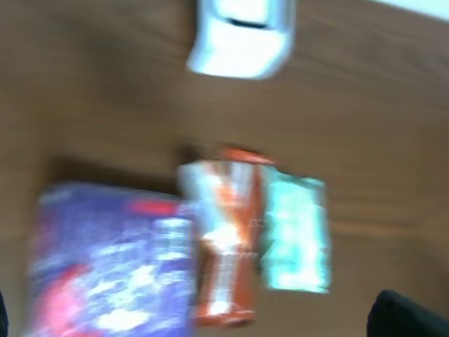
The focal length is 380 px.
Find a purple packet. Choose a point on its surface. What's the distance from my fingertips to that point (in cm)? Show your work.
Where the fingertips would meet: at (183, 310), depth ≈ 9.5 cm
Purple packet: at (111, 267), depth ≈ 28.2 cm
Ahead = object depth − fingertip depth = 28.2 − 9.5 = 18.7 cm
Right of the fingertips ≈ -5.5 cm
Down from the fingertips ≈ 3.4 cm
Total distance = √(ahead² + right² + down²) = √(18.7² + (-5.5)² + 3.4²) = 19.8 cm
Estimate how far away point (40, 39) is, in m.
0.363
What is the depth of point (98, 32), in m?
0.386
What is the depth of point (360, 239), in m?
0.446
